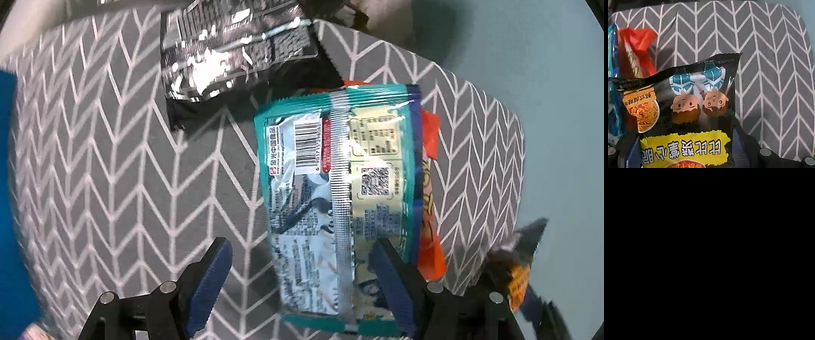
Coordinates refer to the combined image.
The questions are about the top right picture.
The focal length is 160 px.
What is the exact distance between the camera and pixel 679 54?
0.678 feet

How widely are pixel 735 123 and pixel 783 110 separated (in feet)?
0.387

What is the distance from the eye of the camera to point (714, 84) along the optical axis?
0.346 feet

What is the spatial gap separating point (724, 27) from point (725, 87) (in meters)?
0.134

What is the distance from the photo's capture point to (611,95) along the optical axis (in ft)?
0.459

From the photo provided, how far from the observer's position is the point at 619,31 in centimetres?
15.6

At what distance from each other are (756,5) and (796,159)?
231 mm

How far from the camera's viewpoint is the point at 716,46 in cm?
20.9

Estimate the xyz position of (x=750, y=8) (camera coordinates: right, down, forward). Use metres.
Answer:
(0.062, -0.113, 0.219)

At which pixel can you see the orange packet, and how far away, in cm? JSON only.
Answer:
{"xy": [636, 52], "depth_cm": 16.5}

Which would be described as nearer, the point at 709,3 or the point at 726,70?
the point at 726,70

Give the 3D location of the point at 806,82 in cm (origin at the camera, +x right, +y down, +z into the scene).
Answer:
(13.8, -0.2, 20.1)

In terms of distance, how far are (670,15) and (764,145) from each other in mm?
222

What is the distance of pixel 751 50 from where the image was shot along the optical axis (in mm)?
209

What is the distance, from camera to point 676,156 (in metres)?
0.097

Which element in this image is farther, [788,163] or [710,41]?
[710,41]

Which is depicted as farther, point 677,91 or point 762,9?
point 762,9

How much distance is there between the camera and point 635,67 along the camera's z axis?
15.9cm
